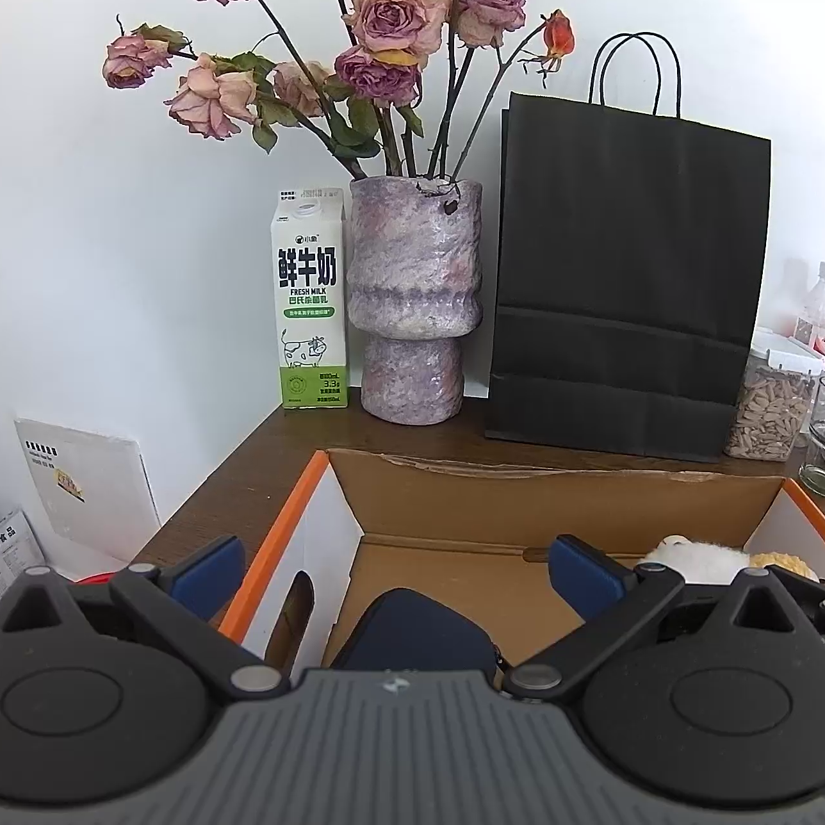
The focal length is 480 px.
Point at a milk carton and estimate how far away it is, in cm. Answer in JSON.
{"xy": [307, 227], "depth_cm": 43.3}
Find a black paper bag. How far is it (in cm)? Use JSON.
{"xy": [634, 221], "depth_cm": 35.3}
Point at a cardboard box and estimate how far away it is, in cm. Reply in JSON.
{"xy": [364, 525], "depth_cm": 31.2}
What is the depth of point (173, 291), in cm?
60.3
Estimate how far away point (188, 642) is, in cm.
6.6
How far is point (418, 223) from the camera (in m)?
0.383
